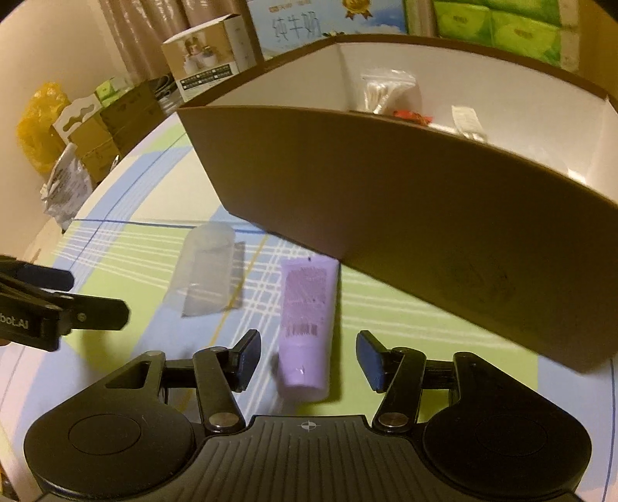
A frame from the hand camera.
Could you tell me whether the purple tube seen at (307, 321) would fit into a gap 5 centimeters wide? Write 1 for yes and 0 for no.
1
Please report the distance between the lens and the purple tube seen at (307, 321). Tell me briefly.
Roughly 14.3 centimeters.
